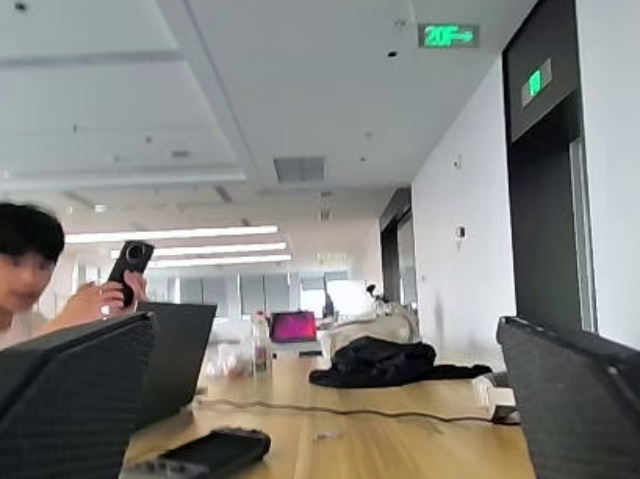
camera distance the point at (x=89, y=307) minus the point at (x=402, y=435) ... 9.7 inches
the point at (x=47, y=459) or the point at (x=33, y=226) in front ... the point at (x=47, y=459)
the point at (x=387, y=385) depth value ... 45.2 inches
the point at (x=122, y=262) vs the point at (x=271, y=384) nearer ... the point at (x=122, y=262)
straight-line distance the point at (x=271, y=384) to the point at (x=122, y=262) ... 20.5 inches
